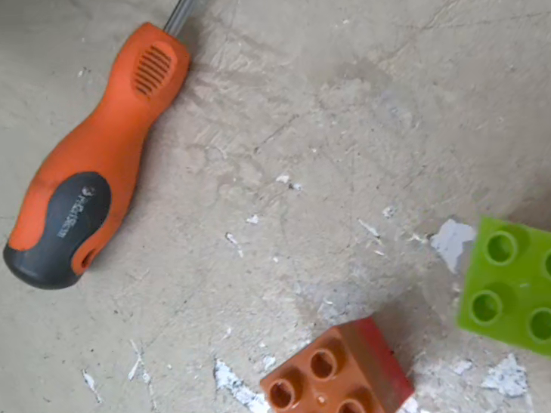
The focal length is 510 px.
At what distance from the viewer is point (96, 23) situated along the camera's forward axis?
0.26 m

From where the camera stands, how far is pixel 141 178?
242mm

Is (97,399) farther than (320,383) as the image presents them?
Yes

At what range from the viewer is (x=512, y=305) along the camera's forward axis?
0.434 feet

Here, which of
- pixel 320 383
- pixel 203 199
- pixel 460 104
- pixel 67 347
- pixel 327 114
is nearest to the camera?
pixel 320 383

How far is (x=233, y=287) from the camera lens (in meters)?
0.22

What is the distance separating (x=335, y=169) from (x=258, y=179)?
3.3cm

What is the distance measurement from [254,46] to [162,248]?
89mm

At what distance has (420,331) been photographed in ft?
0.59

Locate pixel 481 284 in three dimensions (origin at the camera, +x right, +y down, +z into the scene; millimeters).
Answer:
(59, 21, 137)

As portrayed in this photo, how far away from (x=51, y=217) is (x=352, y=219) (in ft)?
0.38

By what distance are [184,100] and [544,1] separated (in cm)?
15.1

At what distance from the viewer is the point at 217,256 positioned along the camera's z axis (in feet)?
0.72

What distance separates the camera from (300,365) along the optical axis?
0.16 meters

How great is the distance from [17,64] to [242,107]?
4.91 inches

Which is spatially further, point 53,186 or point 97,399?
point 97,399

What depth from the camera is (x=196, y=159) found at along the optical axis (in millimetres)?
231

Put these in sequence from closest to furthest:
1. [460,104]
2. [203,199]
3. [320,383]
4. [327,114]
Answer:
1. [320,383]
2. [460,104]
3. [327,114]
4. [203,199]

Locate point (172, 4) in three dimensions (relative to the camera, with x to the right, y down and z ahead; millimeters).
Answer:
(-42, -82, 246)

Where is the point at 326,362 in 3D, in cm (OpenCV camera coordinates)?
(1.6, 4.5, 15.5)

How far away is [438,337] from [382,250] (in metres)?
0.04

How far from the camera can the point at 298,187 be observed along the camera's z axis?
208 millimetres

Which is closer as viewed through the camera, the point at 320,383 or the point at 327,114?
the point at 320,383
